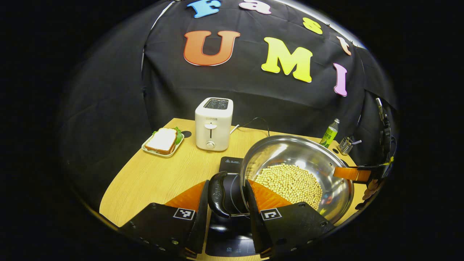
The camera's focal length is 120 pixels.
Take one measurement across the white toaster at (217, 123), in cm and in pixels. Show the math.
Physical size ≈ 11.1 cm
Edges: (195, 122), (230, 125)
Apparent size = √((230 - 195)² + (125 - 122)²) = 35 px
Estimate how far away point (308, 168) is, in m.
0.227
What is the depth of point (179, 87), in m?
0.557
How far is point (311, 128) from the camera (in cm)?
68.0
